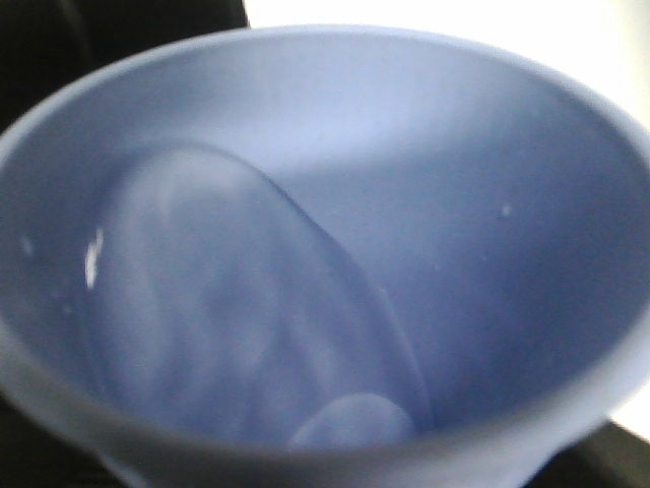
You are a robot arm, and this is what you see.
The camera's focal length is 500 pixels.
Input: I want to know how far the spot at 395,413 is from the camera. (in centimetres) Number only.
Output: 13.6
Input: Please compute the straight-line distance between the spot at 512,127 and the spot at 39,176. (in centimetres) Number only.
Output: 12.0
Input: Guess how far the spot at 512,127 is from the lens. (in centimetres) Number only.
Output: 14.0
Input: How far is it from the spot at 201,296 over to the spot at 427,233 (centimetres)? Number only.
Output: 6.7
